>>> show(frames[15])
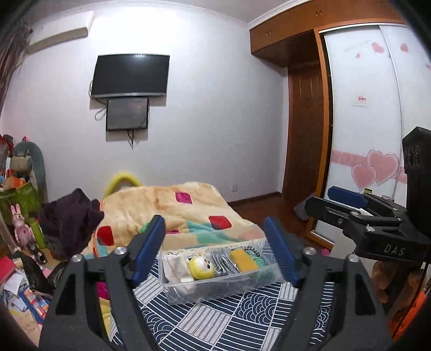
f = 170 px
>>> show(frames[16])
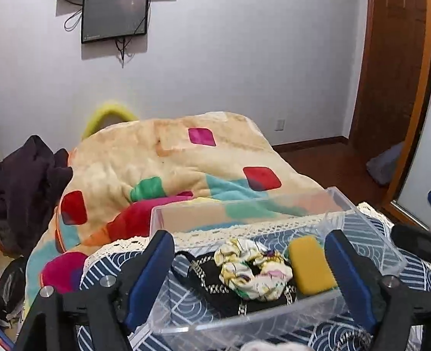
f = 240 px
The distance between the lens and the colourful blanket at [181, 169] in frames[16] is 24.0 inches.
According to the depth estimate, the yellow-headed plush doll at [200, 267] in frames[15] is 10.0 inches from the camera.
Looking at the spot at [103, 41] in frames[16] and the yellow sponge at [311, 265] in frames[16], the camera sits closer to the yellow sponge at [311, 265] in frames[16].
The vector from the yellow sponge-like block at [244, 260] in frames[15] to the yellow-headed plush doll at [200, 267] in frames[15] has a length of 3.9 inches.
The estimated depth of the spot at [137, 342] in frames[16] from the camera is 7.4 inches.
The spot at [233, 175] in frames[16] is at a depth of 24.2 inches.
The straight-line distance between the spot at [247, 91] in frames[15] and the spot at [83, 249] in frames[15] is 83.8 inches.
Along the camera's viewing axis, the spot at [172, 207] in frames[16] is 11.5 inches out.
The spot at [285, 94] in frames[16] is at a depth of 68.4 inches.
